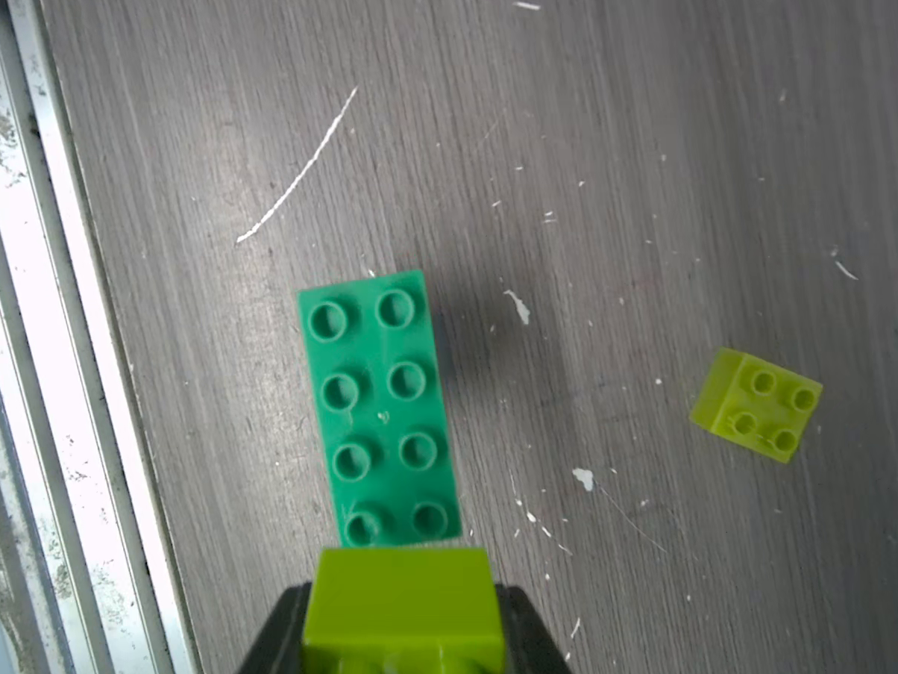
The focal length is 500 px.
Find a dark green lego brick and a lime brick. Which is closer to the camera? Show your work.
Dark green lego brick: at (367, 323), depth ≈ 12.0 cm
Lime brick: at (402, 640), depth ≈ 7.4 cm
Depths: 7.4 < 12.0
Closer to the camera: lime brick
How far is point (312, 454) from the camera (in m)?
0.23
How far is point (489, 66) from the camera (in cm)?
20.5
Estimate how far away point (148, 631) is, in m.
0.24
